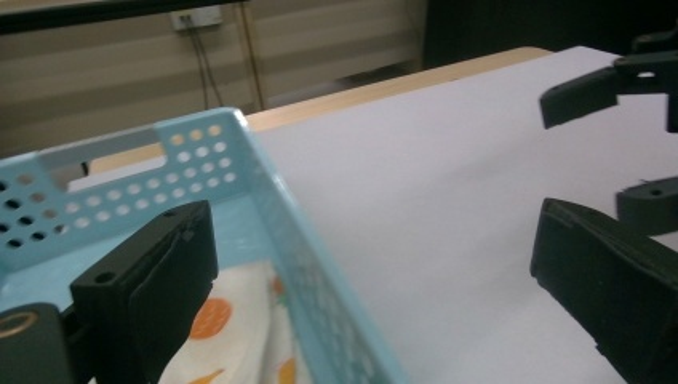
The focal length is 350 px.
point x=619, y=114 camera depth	415 millimetres.
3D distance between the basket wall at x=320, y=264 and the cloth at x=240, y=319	89 millimetres.
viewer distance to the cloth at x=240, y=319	209 millimetres.
